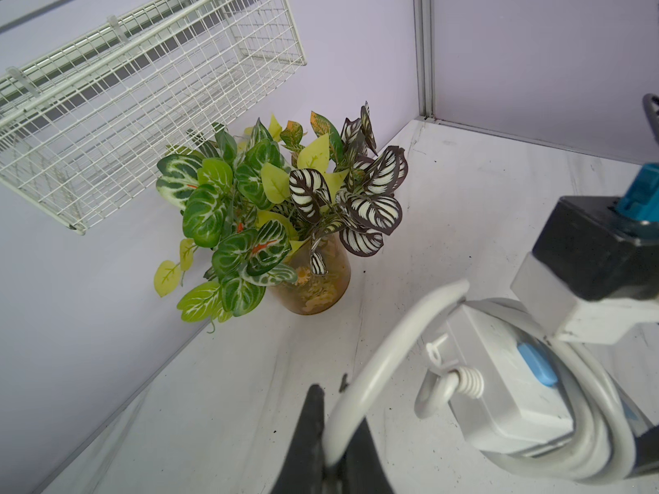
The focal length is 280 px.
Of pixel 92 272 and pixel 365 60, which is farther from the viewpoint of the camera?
pixel 365 60

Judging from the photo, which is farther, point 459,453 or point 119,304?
point 119,304

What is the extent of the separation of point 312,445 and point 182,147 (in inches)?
11.43

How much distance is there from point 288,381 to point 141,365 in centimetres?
28.1

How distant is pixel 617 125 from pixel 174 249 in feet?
2.674

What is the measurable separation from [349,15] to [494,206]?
420 mm

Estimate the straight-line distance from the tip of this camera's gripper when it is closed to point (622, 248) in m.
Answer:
0.102

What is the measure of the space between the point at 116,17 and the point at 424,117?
2.258 feet

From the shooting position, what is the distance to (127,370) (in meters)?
0.487

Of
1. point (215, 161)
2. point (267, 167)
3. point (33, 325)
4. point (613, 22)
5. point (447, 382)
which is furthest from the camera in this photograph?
point (613, 22)

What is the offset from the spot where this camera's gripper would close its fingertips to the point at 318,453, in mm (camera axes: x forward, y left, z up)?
(-31, 5, 5)

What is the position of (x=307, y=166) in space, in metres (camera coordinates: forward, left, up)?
(0.290, 0.023, 0.079)

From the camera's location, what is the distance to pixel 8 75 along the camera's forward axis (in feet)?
0.855

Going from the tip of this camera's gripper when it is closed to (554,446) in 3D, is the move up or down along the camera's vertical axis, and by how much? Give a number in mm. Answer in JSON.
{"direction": "down", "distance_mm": 38}

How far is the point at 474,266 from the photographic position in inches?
17.48

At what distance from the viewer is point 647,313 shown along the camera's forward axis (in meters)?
0.097

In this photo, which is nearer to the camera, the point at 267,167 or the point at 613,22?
the point at 267,167

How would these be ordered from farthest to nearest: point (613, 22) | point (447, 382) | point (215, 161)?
point (613, 22), point (215, 161), point (447, 382)

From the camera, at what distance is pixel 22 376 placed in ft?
1.277

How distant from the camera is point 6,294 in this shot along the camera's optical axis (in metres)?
0.346

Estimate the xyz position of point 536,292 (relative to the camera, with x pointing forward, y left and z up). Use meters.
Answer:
(0.114, -0.087, -0.017)

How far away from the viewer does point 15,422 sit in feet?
1.331

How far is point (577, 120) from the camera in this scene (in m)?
0.537

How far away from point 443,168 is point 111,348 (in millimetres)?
686

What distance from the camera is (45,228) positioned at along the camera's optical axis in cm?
34.6

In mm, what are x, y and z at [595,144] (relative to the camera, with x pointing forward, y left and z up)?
(540, -532, 193)

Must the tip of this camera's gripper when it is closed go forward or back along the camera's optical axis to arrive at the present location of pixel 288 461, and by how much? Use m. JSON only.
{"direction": "back", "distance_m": 0.034}
